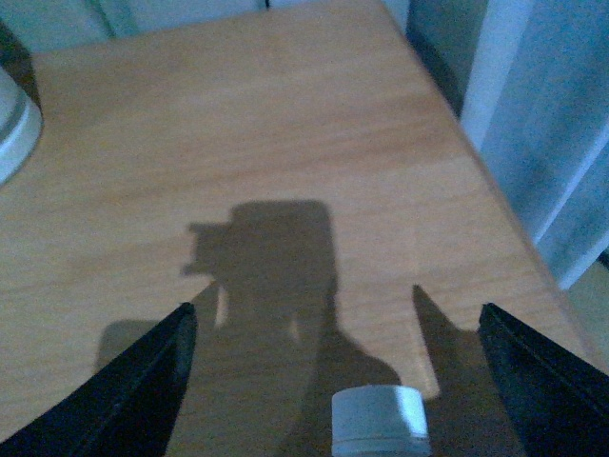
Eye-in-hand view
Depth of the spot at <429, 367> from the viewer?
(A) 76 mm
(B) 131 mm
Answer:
B
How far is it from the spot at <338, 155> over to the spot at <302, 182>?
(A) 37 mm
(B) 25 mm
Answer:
B
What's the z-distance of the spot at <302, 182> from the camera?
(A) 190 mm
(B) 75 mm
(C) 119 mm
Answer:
A
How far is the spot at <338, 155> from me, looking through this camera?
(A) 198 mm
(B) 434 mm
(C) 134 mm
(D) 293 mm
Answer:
A
